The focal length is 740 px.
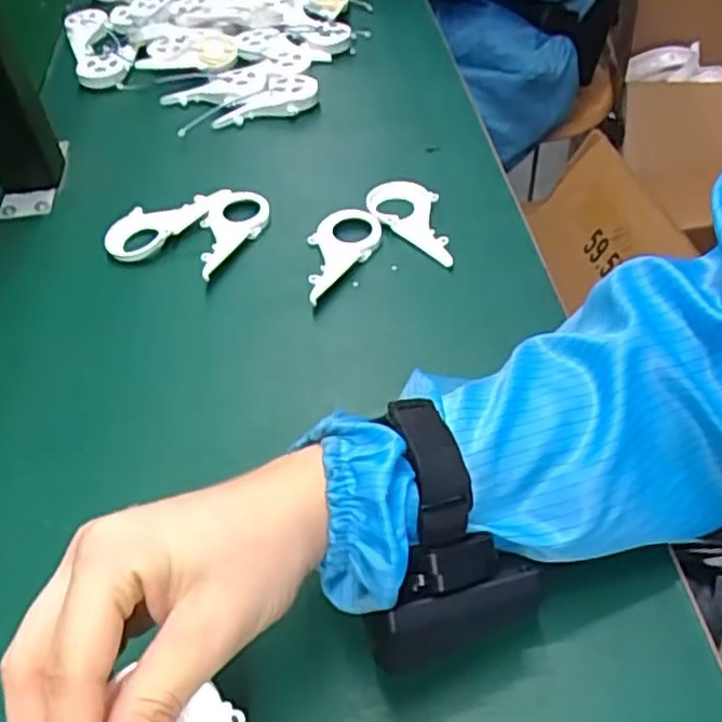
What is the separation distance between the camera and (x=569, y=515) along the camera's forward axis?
0.312 meters

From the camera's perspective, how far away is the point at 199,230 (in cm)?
53.1

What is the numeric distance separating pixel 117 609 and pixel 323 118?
0.491m

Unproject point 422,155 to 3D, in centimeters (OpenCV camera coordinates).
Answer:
(4.9, -16.5, 59.4)

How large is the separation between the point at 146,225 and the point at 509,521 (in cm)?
35.4

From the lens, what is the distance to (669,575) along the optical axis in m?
0.351

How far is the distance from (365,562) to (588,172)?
0.691 meters

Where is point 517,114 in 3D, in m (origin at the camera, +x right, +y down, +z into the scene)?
(0.234, -0.370, 1.110)

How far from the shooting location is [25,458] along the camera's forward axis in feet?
1.372

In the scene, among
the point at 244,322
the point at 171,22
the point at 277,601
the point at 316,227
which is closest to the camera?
the point at 277,601

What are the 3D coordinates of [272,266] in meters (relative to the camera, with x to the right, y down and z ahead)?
(-0.060, -0.065, 0.509)

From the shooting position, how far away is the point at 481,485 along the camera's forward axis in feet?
1.004

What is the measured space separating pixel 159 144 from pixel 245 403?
295mm

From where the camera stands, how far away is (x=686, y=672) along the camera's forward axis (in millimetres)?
313

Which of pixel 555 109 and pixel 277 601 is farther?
pixel 555 109

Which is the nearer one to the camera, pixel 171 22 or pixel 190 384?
pixel 190 384

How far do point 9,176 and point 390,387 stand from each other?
35.3cm

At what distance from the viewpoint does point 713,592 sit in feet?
1.587

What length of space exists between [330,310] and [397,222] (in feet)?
0.309

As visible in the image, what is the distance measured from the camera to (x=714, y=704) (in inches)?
12.13

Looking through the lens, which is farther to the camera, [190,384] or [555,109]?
[555,109]

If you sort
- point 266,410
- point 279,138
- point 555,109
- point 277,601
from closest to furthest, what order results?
1. point 277,601
2. point 266,410
3. point 279,138
4. point 555,109

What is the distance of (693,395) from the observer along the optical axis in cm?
32.1
